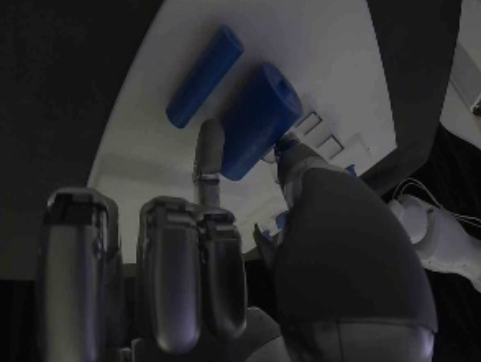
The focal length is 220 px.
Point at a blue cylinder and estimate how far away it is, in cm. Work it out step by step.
Position in the image: (266, 107)
Edge pixels: (234, 106), (273, 143)
Span in pixels = √((273 − 234)² + (143 − 106)²) = 54 px
Physical span ≈ 2.8 cm
Distance from the camera = focal length × physical span / span in pixels = 220 × 2.8 / 54 = 11.4 cm
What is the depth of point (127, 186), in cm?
16.9
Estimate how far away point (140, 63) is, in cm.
9.9
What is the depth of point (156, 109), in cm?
12.4
